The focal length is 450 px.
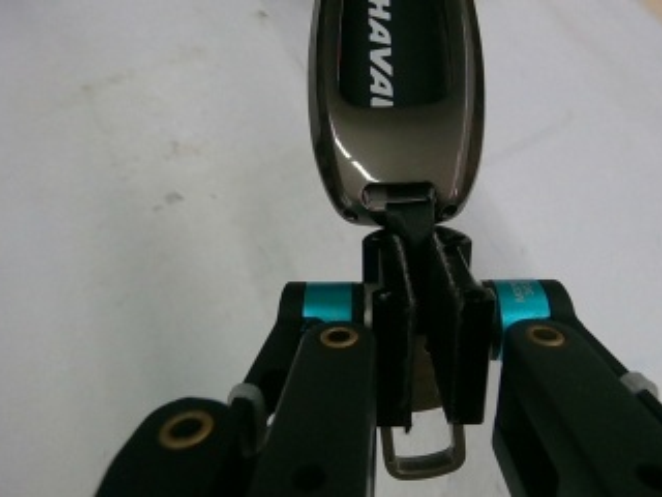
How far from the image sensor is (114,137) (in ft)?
0.870

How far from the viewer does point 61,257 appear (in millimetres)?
235

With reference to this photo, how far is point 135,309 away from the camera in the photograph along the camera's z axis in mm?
223

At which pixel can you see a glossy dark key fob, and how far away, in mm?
[398, 98], 87 mm

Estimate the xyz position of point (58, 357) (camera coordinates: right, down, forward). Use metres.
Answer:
(-0.124, 0.050, 0.215)

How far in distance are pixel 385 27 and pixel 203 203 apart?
6.89 inches

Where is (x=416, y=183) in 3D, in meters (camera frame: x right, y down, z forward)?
(0.016, -0.012, 0.084)

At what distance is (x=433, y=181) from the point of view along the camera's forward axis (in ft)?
0.276

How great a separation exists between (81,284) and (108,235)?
28mm

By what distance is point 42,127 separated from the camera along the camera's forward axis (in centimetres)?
27.0

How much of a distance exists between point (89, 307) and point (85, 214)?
53 millimetres

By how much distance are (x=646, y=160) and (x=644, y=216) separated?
0.038m

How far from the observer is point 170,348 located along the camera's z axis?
0.214m

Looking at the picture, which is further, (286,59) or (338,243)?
(286,59)

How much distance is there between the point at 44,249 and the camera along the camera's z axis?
0.238 metres

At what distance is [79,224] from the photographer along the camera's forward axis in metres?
0.243

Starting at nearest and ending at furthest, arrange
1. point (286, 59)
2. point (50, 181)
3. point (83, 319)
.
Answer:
point (83, 319) → point (50, 181) → point (286, 59)

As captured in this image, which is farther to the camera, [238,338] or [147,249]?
[147,249]
